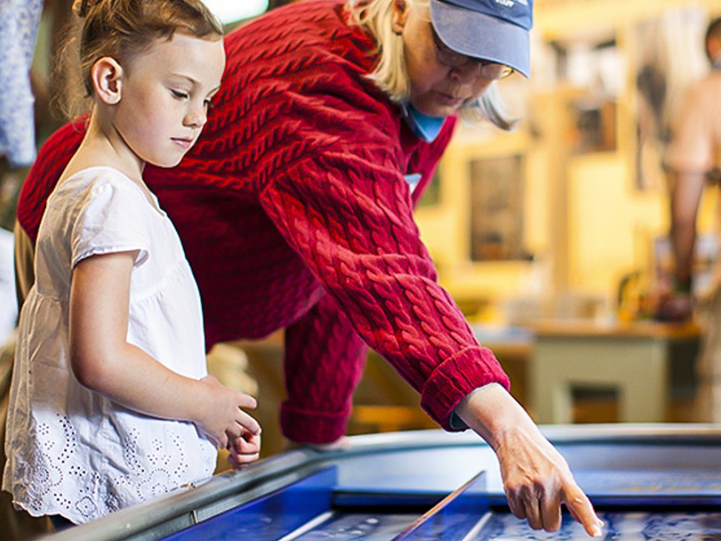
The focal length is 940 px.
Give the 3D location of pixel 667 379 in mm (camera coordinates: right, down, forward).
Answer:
(1137, 405, 3487)

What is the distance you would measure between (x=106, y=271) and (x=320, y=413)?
537 mm

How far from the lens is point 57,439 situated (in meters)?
0.87

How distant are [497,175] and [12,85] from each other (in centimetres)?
501

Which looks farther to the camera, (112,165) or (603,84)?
(603,84)

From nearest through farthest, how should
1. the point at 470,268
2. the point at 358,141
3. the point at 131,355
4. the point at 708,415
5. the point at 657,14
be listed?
the point at 131,355 → the point at 358,141 → the point at 708,415 → the point at 657,14 → the point at 470,268

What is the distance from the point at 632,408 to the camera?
3.48 m

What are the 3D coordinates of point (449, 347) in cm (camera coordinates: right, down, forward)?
(8, 7, 86)

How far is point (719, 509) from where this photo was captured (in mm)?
1054

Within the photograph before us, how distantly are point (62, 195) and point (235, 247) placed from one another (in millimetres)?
338

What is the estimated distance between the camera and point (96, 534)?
27.8 inches

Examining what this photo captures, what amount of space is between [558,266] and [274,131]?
432 cm

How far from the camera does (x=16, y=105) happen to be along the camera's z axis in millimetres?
1722

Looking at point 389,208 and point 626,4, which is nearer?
point 389,208

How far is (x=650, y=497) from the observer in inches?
42.2

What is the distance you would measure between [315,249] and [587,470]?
1.87 ft

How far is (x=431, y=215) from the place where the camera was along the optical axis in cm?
692

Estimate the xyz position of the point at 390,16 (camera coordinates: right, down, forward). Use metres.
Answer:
(0.03, -0.29, 1.09)

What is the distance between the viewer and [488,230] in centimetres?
653

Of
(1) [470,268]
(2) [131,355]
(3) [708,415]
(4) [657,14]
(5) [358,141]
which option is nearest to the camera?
(2) [131,355]

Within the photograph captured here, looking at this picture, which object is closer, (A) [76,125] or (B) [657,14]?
(A) [76,125]

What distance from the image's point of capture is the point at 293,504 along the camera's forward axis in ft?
3.30

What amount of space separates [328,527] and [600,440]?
0.51 metres
